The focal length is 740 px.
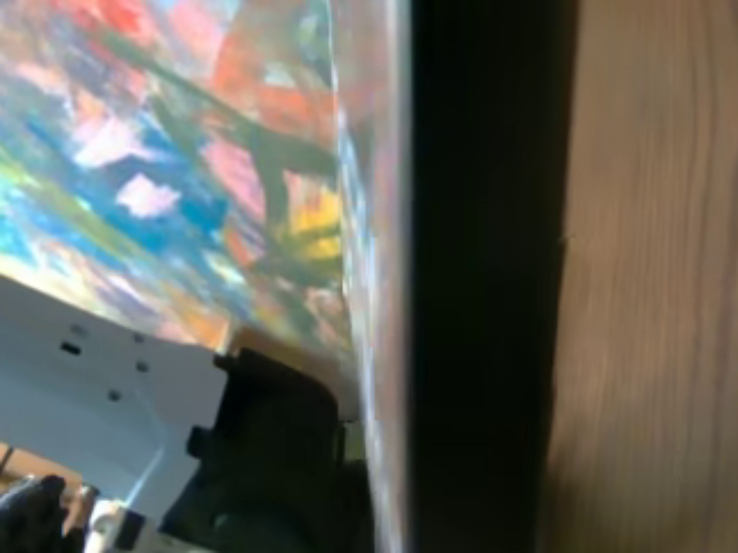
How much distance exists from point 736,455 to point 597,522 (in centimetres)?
8.0

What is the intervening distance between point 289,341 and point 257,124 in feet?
2.096

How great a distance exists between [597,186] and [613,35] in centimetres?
14.9

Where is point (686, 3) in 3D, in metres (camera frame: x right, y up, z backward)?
(0.203, 0.175, -0.456)

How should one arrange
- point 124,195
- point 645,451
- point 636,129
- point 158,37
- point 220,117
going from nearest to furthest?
1. point 645,451
2. point 636,129
3. point 158,37
4. point 220,117
5. point 124,195

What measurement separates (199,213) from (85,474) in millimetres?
1013

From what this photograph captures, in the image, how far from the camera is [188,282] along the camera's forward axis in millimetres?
1505

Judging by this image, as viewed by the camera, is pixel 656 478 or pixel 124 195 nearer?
pixel 656 478

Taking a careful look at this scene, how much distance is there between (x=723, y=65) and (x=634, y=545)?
256mm

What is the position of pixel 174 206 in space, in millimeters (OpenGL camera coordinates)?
(-334, 122, -1298)

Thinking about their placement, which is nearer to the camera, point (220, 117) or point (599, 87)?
point (599, 87)

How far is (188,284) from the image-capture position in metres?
1.514

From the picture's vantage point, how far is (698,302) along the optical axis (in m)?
0.330

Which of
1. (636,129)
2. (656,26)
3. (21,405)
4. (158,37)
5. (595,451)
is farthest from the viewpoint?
(158,37)

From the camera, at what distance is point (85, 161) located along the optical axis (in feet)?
4.100

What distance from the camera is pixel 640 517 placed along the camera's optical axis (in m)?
0.308

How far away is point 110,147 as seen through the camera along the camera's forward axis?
120.0cm

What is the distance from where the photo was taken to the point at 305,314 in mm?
1484

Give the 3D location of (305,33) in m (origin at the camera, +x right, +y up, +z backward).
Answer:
(-0.077, 0.298, -0.899)

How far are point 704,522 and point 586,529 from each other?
0.232 ft

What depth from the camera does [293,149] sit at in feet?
3.561

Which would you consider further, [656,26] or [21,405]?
[656,26]

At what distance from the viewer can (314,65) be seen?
0.938 meters
